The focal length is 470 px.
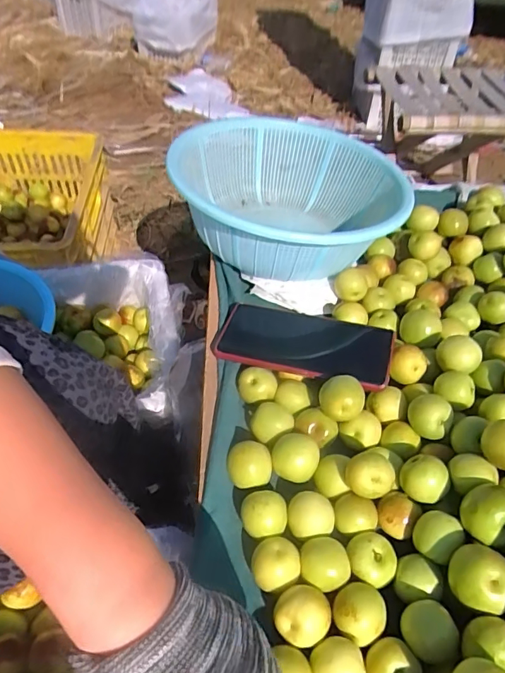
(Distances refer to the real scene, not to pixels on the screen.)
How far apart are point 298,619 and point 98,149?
0.89 meters

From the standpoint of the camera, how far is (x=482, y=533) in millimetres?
322

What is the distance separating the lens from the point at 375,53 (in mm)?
1482

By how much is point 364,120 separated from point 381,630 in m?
2.10

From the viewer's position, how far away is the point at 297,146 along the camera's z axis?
615 mm

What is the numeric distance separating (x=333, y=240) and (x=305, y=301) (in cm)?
10.6

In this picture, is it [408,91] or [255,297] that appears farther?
[408,91]

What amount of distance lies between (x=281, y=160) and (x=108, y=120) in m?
1.10

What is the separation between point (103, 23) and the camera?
95.18 inches

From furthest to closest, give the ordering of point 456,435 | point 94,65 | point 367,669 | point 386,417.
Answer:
point 94,65 → point 386,417 → point 456,435 → point 367,669

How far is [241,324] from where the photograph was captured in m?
0.55

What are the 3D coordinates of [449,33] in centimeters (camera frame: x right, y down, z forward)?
(67.6, -104.0, 163.2)

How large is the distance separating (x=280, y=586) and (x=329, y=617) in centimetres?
3.8

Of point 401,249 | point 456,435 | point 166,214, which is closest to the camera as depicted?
point 456,435

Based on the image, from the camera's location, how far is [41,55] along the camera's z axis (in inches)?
93.79

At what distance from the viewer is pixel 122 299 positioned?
0.80 metres

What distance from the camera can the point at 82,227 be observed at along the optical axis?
79.7cm

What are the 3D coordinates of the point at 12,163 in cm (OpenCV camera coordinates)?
(-49.1, -35.3, 97.1)

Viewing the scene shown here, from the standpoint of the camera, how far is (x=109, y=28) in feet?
7.84

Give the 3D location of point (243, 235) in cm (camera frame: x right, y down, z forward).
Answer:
(-0.9, -9.9, 46.5)

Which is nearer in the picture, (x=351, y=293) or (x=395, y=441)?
(x=395, y=441)

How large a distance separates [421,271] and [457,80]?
83.4 centimetres

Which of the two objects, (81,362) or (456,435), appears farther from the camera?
(456,435)
